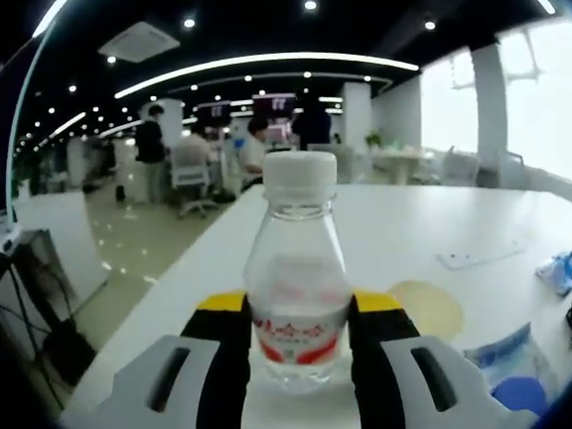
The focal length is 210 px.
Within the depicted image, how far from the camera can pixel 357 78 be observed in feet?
14.47

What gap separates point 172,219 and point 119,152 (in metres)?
2.43

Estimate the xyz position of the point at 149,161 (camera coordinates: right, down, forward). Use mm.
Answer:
(-2028, -743, 2565)

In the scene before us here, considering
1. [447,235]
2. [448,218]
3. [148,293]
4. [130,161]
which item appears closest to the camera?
[148,293]

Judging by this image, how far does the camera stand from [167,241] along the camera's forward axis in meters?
2.14

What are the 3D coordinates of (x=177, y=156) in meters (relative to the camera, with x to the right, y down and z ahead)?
(-1.372, -0.703, 2.319)

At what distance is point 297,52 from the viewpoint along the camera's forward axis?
2884 millimetres

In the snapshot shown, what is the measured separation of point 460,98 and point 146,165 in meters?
5.07

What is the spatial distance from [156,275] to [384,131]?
6.07 metres

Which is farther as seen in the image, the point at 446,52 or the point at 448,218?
the point at 446,52

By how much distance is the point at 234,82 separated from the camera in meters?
4.60

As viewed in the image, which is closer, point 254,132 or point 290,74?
point 254,132

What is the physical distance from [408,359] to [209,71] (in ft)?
17.64

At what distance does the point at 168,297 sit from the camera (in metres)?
0.23

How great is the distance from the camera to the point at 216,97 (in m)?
4.94

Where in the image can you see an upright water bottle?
(299, 286)

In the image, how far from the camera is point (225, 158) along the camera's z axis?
3.03 m

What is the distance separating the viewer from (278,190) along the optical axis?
0.08m
